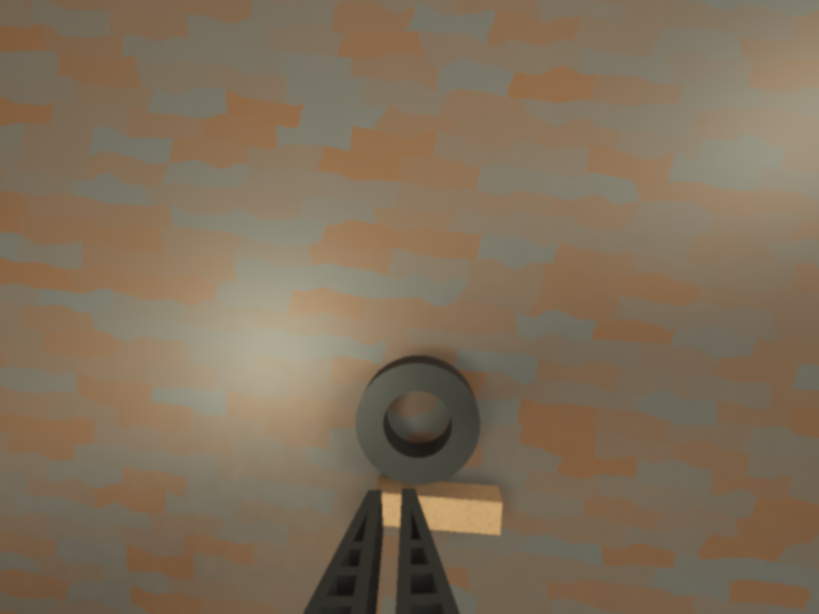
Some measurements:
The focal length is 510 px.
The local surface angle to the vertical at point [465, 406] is 90 degrees.
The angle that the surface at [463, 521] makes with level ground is 0 degrees.
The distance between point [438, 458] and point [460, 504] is 24 mm.
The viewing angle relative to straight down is 6 degrees.
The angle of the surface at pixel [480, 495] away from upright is 2 degrees.
